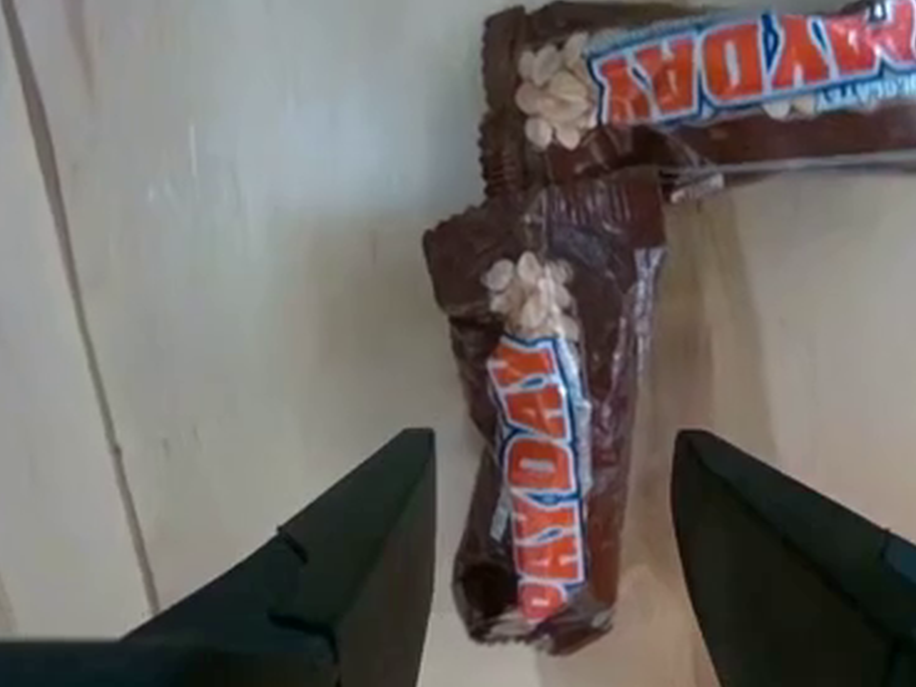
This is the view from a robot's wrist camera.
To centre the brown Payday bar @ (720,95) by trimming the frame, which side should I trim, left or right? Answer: left
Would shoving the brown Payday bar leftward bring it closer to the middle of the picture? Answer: yes
